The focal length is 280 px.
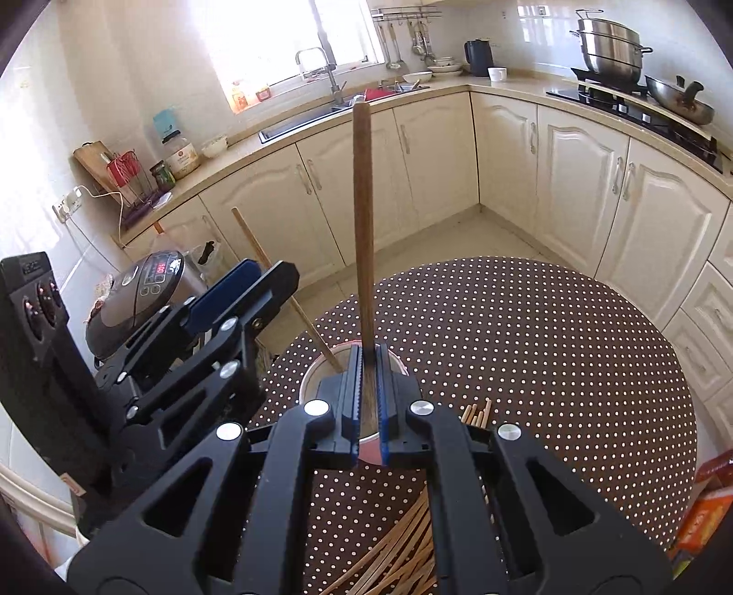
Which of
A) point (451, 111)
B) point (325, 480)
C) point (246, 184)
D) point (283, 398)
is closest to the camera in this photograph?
point (325, 480)

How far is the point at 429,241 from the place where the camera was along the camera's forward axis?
4.824ft

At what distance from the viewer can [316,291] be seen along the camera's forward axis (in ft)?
4.644

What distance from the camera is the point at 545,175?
952 mm

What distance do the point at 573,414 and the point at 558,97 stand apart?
1090mm

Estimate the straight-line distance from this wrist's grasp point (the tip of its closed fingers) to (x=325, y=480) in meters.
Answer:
0.198

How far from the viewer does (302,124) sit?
1045 mm

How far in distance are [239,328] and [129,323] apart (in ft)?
1.806

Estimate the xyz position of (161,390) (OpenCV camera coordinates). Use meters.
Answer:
(-0.079, 0.041, 0.080)

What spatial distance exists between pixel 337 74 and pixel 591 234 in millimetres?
1511

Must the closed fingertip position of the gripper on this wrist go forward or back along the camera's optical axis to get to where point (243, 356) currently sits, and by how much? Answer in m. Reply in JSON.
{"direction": "back", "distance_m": 0.035}

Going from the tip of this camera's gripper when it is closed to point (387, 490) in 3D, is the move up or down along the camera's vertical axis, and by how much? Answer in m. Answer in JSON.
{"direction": "down", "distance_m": 0.160}

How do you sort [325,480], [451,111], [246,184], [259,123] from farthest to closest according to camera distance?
[259,123] → [451,111] → [246,184] → [325,480]

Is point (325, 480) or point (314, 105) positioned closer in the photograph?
point (325, 480)

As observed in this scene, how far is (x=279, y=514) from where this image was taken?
0.039m

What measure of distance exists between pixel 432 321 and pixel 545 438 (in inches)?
7.68

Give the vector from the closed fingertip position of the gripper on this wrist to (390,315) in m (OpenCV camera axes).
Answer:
(0.027, 0.004, 0.232)

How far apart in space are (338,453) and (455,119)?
141.3cm

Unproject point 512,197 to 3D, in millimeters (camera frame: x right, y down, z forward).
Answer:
(715, -429, 1223)

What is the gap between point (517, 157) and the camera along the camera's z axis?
104.9cm

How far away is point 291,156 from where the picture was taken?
38.75 inches

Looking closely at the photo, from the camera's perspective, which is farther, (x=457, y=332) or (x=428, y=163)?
(x=428, y=163)

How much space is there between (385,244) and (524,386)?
1227 millimetres

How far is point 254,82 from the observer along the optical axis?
119.3 centimetres

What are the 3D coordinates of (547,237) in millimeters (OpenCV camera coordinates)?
(839, -217, 1119)

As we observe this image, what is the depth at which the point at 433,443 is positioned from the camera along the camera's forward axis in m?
0.063
